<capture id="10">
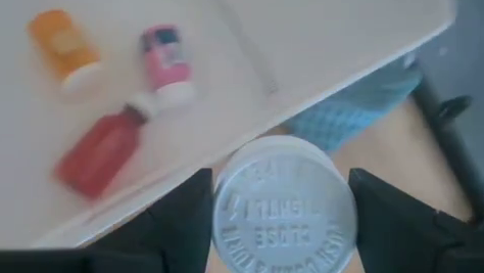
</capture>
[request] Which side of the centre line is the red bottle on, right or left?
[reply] Left
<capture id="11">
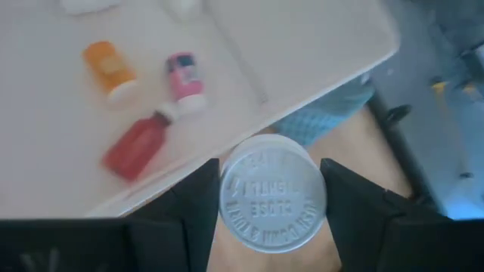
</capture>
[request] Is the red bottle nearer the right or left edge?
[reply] Left
